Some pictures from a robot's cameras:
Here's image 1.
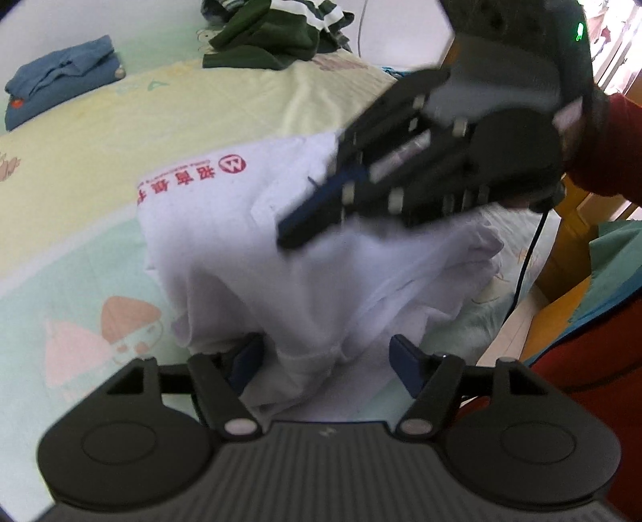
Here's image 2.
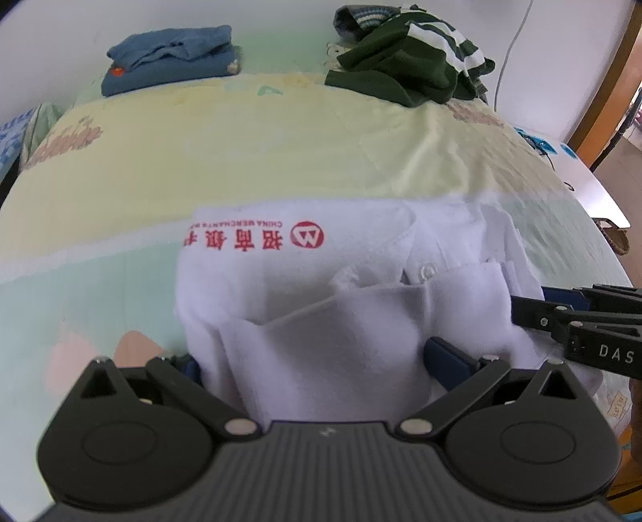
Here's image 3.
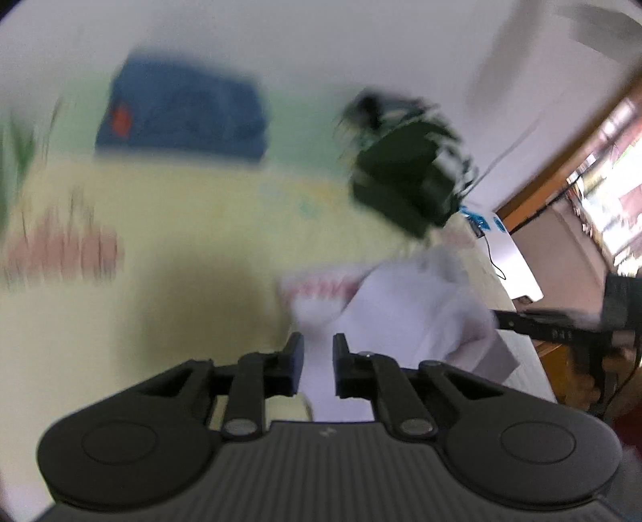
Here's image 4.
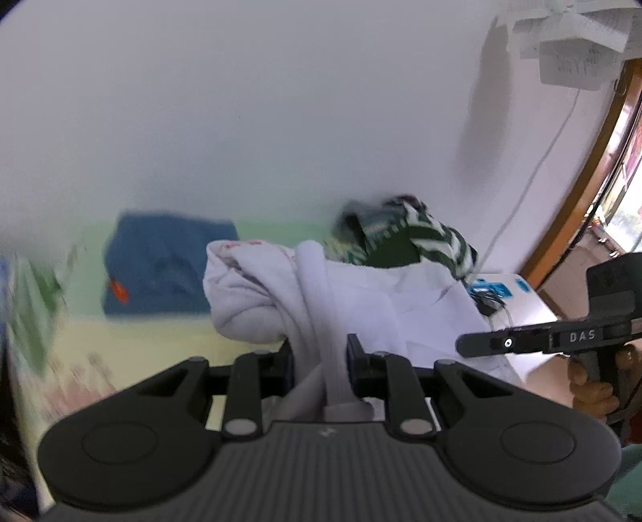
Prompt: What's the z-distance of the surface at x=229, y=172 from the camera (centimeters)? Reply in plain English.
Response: The surface at x=229, y=172 lies at roughly 50.9 cm from the camera.

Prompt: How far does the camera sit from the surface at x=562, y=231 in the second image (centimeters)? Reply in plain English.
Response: Relative to the camera, the surface at x=562, y=231 in the second image sits at a depth of 27.8 cm.

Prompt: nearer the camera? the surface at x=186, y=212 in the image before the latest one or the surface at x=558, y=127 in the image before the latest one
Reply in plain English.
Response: Comparing the surface at x=186, y=212 in the image before the latest one with the surface at x=558, y=127 in the image before the latest one, the nearer to the camera is the surface at x=186, y=212 in the image before the latest one.

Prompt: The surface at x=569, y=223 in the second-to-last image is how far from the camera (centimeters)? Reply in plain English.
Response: Relative to the camera, the surface at x=569, y=223 in the second-to-last image sits at a depth of 191.7 cm.

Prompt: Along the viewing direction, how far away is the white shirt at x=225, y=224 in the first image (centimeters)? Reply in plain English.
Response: Relative to the camera, the white shirt at x=225, y=224 in the first image sits at a depth of 16.6 cm.

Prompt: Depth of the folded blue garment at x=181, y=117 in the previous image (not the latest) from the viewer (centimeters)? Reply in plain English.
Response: Seen from the camera, the folded blue garment at x=181, y=117 in the previous image (not the latest) lies at a depth of 28.0 cm.

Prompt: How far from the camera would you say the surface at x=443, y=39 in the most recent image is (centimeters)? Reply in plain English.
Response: Along the camera's viewing axis, the surface at x=443, y=39 in the most recent image is 45.4 cm out.

